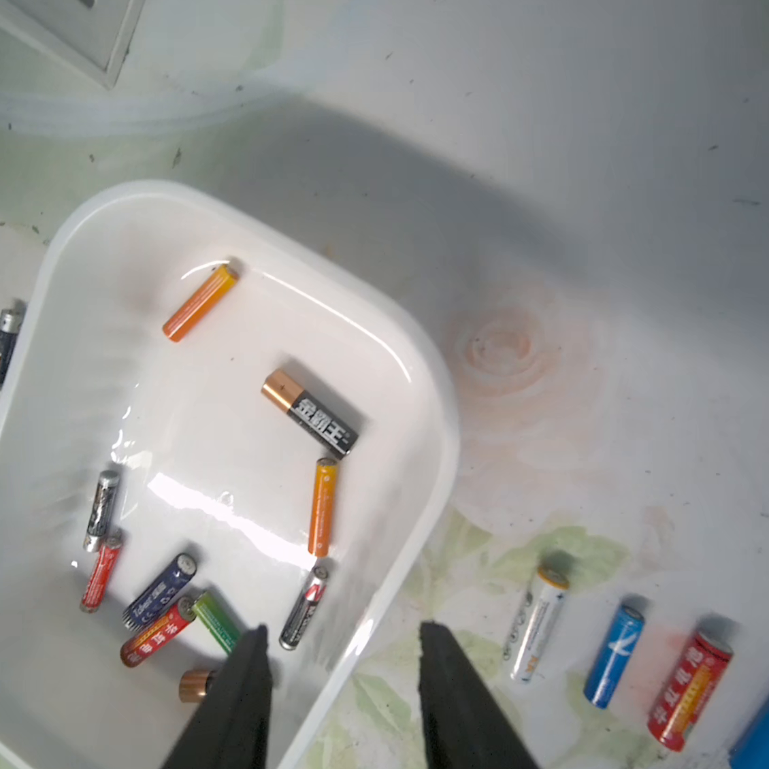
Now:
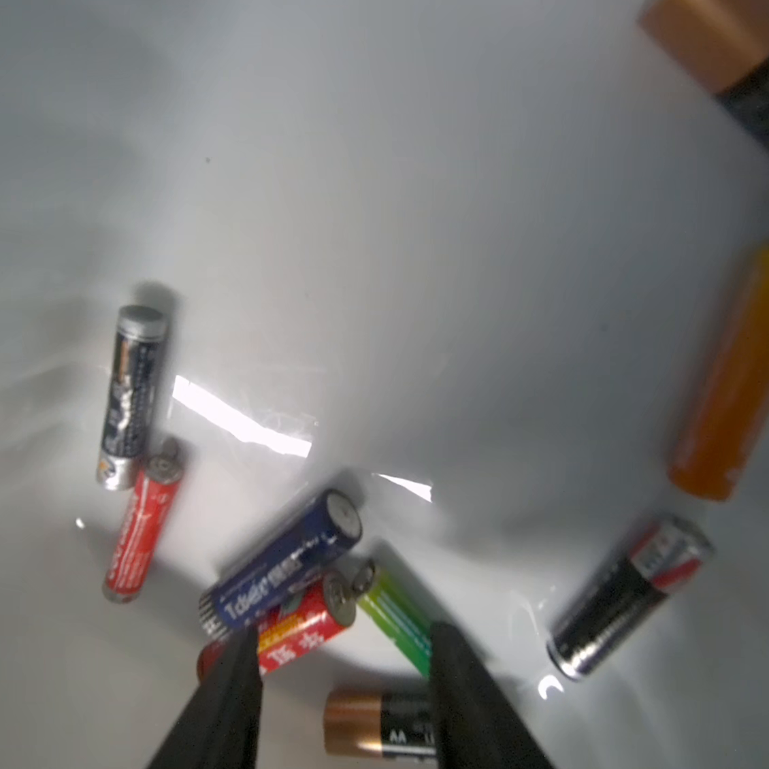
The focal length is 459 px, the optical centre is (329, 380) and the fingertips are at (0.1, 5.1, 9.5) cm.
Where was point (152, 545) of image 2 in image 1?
[105, 581]
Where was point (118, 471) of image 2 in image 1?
[93, 543]
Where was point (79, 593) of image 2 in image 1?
[67, 606]
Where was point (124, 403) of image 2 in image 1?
[98, 512]
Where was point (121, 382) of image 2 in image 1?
[98, 503]
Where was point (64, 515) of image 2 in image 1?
[66, 563]
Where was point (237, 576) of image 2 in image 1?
[140, 597]
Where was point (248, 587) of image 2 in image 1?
[144, 601]
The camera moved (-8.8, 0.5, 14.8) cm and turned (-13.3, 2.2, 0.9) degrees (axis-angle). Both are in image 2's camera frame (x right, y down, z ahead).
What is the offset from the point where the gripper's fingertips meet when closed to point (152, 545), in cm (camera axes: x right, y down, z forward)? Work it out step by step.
Match in image 1: (105, 581)
Lens distortion: small, but non-square pixels can throw off triangulation
Depth by eye ~ 12.1 cm
Right of the camera ~ -4.7 cm
Down from the camera ~ 4.1 cm
Offset = (right, down, depth) - fingertips = (-4.7, 4.1, 12.1) - (0.1, 5.1, 9.5) = (-4.8, -1.0, 2.6) cm
Would closing now pinch that exact spot? no
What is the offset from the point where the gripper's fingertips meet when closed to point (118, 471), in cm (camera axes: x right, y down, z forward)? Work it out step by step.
Match in image 1: (93, 543)
Lens distortion: small, but non-square pixels can throw off triangulation
Depth by eye ~ 11.3 cm
Right of the camera = (x - centre x) * depth / focal length = (118 - 329) * 11.3 / 459 = -5.2 cm
Down from the camera = (y - centre y) * depth / focal length = (471 - 380) * 11.3 / 459 = 2.2 cm
Offset = (right, down, depth) - fingertips = (-5.2, 2.2, 11.3) - (0.1, 5.1, 9.5) = (-5.3, -2.9, 1.8) cm
Would closing now pinch that exact spot? no
